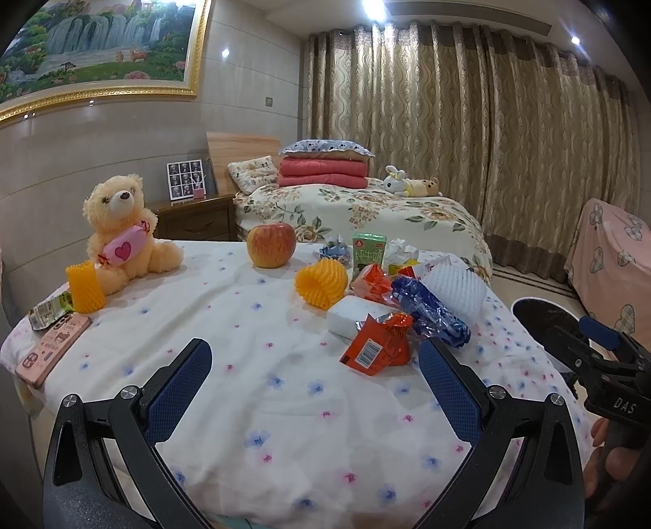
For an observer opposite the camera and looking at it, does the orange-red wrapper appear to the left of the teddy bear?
yes

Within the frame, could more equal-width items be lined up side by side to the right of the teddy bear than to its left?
yes

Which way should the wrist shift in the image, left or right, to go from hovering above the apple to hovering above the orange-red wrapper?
right

